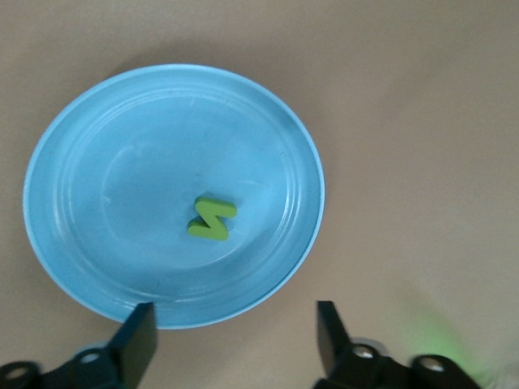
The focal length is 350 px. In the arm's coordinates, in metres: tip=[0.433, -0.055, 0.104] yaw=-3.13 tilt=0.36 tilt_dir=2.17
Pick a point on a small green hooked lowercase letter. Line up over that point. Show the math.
Small green hooked lowercase letter: at (212, 227)
Where the gripper would land: (214, 217)
Gap right in the image ≈ -0.002 m
Gap up in the image ≈ -0.007 m
Image right, in the arm's axes = (cos(yaw), sin(yaw)) = (cos(-3.13), sin(-3.13)) = (-1.000, -0.012)
Image up, in the arm's axes = (-sin(yaw), cos(yaw)) = (0.012, -1.000)
Move = gap right · image right + gap up · image up = -0.002 · (-1.000, -0.012) + (-0.007) · (0.012, -1.000) = (0.002, 0.007) m
Goal = tip + move = (0.433, -0.055) + (0.002, 0.007) = (0.435, -0.048) m
Distance to move = √(0.002² + 0.007²) = 0.007 m
Lined up already (within 0.02 m)? 0.007 < 0.02, so yes
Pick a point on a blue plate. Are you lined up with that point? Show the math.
Blue plate: at (162, 137)
Where the gripper would land: (214, 217)
Gap right in the image ≈ -0.029 m
Gap up in the image ≈ 0.060 m
Image right, in the arm's axes = (cos(yaw), sin(yaw)) = (cos(-3.13), sin(-3.13)) = (-1.000, -0.012)
Image up, in the arm's axes = (-sin(yaw), cos(yaw)) = (0.012, -1.000)
Move = gap right · image right + gap up · image up = -0.029 · (-1.000, -0.012) + 0.060 · (0.012, -1.000) = (0.030, -0.060) m
Goal = tip + move = (0.433, -0.055) + (0.030, -0.060) = (0.463, -0.115) m
Distance to move = √(0.030² + (-0.060)²) = 0.067 m
Lined up (within 0.02 m)? 0.067 ≥ 0.02, so no
